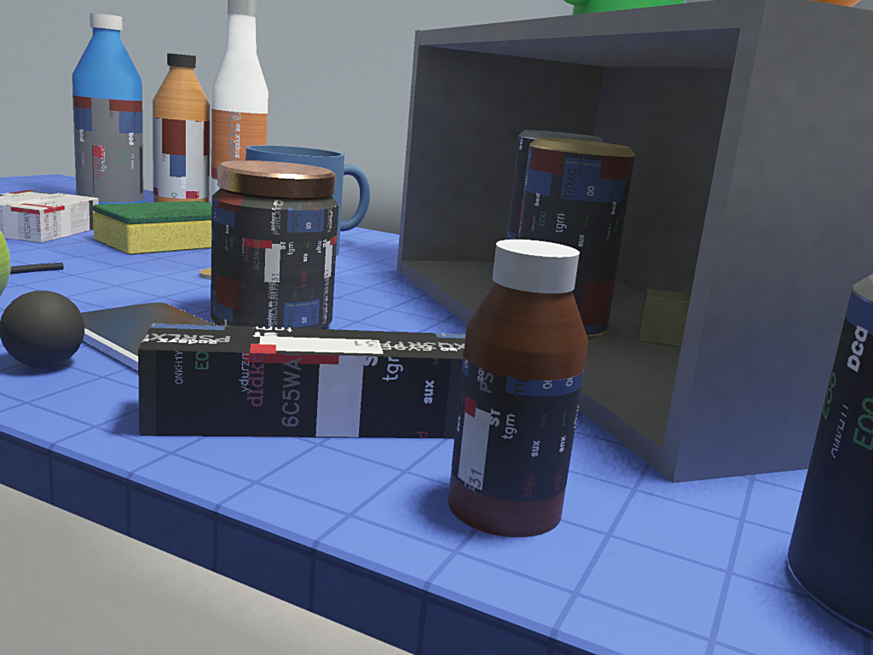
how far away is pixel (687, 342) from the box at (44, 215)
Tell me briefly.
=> Just about 22.5 inches.
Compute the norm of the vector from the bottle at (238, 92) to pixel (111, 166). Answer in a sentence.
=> My estimate is 6.0 inches.
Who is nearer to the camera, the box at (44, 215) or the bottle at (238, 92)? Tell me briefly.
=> the box
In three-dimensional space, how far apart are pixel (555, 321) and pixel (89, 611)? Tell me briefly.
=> ~62.3 inches
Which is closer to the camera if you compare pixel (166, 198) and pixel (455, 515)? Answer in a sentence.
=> Pixel (455, 515) sits closer.
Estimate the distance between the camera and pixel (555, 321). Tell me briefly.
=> 11.1 inches from the camera.
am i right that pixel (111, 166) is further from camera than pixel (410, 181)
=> Yes.
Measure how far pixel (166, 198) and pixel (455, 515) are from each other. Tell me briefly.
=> Straight line: 27.5 inches.
